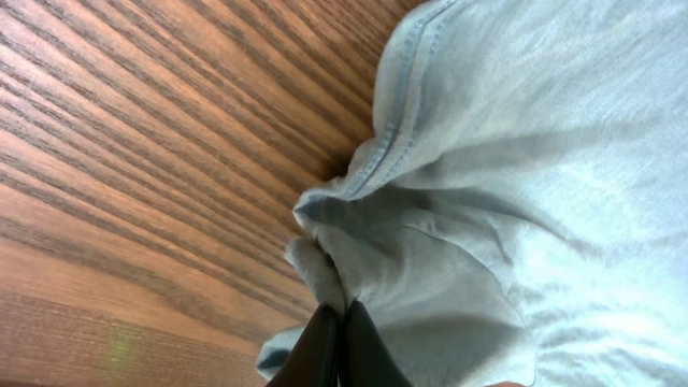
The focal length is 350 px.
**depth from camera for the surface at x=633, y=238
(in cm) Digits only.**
17.6

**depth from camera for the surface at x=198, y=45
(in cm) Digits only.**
9.7

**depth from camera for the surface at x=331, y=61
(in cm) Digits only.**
10.7

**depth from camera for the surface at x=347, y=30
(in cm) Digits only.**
10.2

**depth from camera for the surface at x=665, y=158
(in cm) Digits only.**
14.8

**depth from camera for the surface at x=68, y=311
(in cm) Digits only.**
14.4

